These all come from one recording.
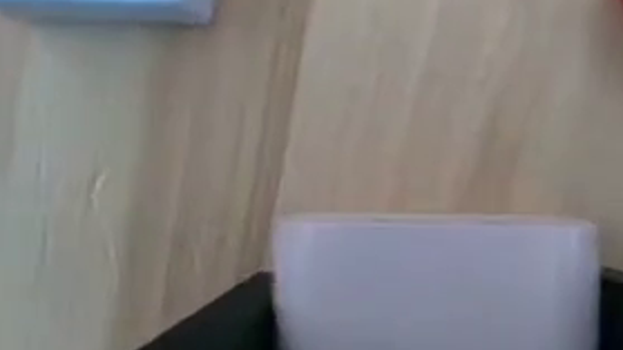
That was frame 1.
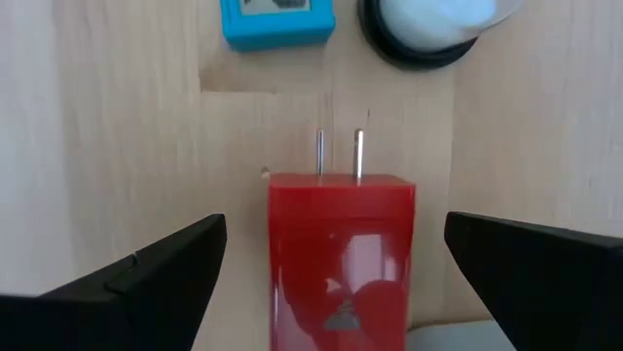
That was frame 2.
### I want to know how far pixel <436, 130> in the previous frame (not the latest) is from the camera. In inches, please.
4.4 inches

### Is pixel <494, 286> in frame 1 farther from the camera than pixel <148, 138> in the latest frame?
No

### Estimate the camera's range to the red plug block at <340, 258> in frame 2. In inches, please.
3.7 inches

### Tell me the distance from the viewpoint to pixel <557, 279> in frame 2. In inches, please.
2.6 inches

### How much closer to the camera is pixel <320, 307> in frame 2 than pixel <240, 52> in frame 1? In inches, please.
0.8 inches

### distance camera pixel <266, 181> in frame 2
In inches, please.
4.6 inches

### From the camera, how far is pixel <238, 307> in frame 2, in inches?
4.8 inches

